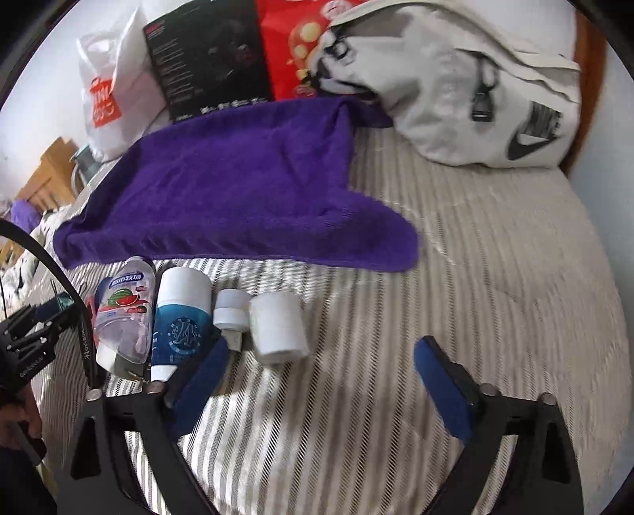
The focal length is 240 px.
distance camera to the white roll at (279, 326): 4.5 inches
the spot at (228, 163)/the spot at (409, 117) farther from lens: the spot at (228, 163)
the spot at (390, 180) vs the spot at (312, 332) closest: the spot at (312, 332)
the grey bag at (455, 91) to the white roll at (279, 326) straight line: 8.8 inches
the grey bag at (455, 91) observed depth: 5.6 inches
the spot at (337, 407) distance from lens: 4.5 inches
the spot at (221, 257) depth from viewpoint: 6.6 inches
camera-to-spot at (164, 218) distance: 7.8 inches
